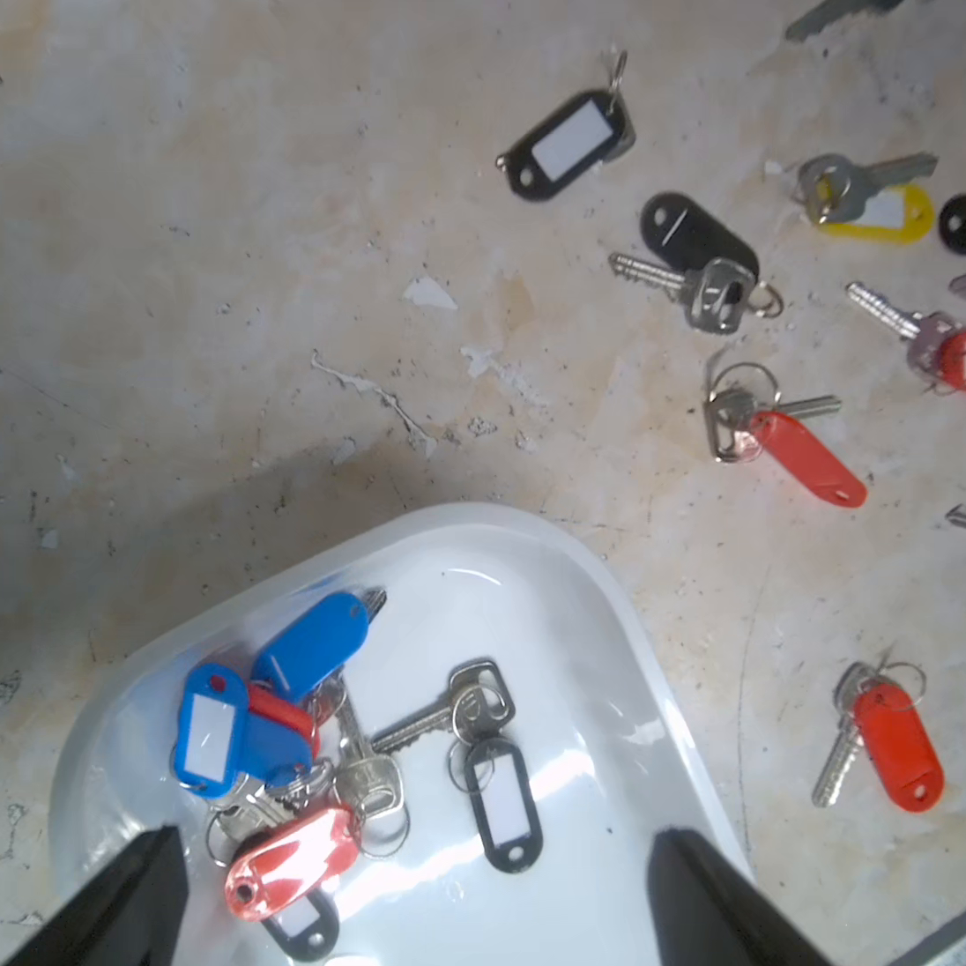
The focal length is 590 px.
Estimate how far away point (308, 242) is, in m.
0.222
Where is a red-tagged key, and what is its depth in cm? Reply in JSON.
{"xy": [310, 850], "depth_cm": 20.7}
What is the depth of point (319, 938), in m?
0.212
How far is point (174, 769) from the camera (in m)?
0.196
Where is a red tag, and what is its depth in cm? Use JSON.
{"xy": [786, 439], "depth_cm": 22.8}
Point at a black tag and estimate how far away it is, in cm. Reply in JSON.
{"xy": [687, 237], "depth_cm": 22.8}
